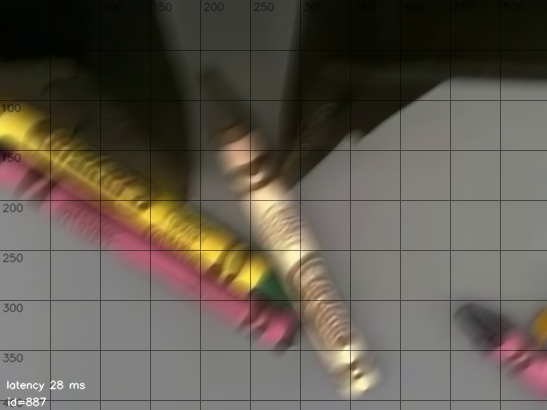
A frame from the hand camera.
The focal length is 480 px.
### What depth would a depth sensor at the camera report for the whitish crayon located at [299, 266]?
10.7 centimetres

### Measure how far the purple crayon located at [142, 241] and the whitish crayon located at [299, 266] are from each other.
3.6 centimetres

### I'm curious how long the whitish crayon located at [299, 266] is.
8.3 centimetres

